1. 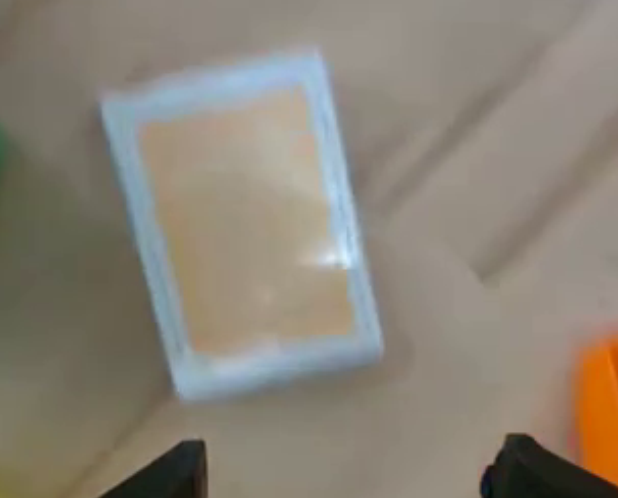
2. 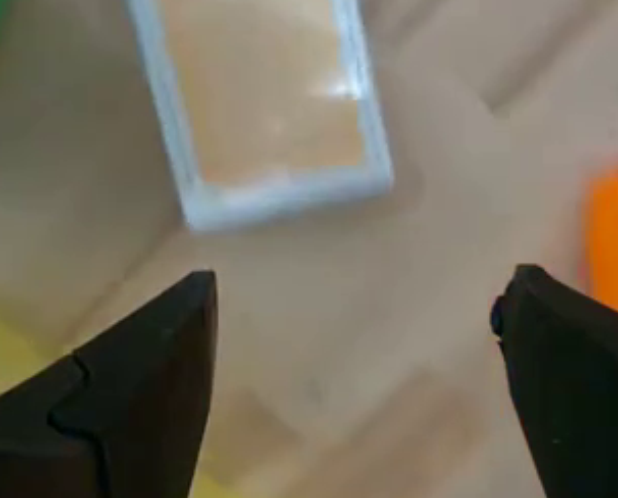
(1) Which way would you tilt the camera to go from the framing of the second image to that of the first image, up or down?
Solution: up
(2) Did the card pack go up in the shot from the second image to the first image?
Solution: no
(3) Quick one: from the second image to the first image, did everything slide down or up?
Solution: down
